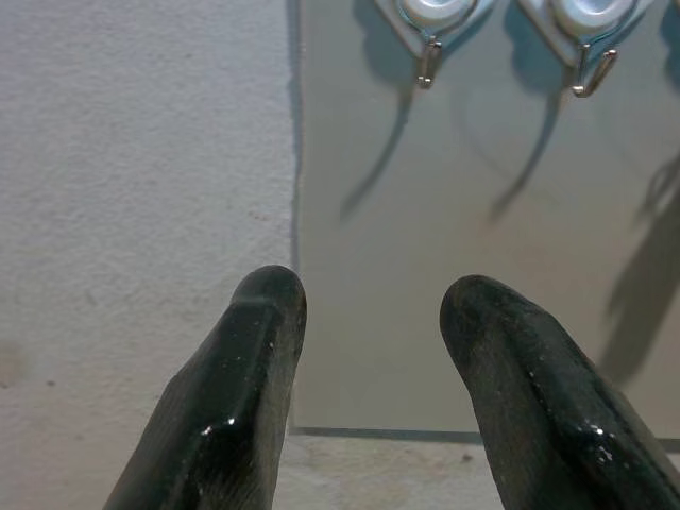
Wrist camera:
Measured point to point, the surface at <510, 179> and the surface at <159, 205> are 15.8 cm apart.
The z-distance from the camera to the surface at <510, 179> is 19.0 cm.
Measured point to point, the surface at <257, 79> and the surface at <374, 75> are 4.9 cm apart.
